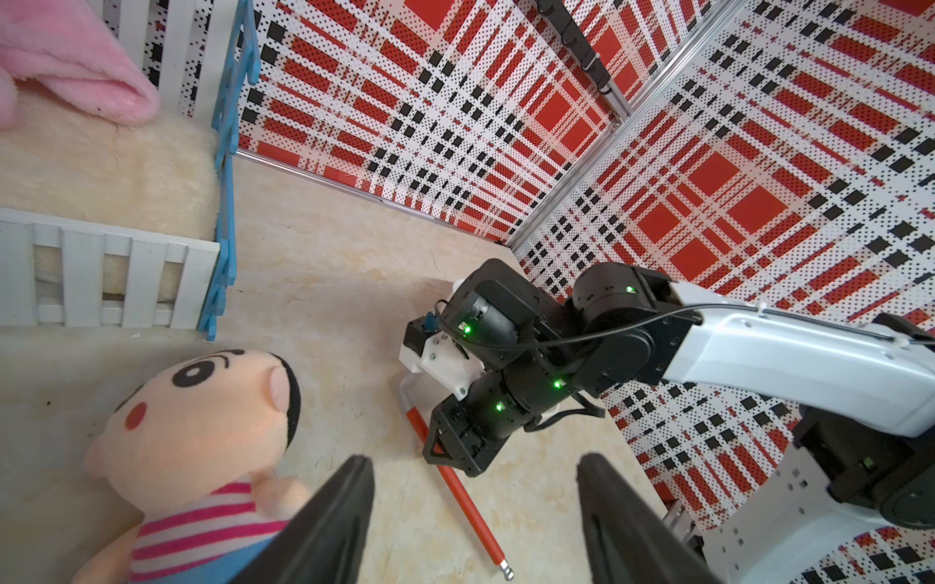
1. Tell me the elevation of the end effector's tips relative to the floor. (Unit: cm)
25.8 cm
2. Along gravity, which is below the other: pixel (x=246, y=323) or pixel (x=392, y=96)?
pixel (x=246, y=323)
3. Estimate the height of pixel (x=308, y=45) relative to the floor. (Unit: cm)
17.0 cm
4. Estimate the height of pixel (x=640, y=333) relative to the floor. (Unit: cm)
28.5 cm
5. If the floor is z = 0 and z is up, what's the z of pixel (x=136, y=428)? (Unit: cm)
8.3 cm
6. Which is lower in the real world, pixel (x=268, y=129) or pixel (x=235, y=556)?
pixel (x=268, y=129)
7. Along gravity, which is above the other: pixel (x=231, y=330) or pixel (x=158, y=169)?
pixel (x=158, y=169)
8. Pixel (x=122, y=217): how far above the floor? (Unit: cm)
8.0 cm
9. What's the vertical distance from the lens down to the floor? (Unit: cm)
33.5 cm
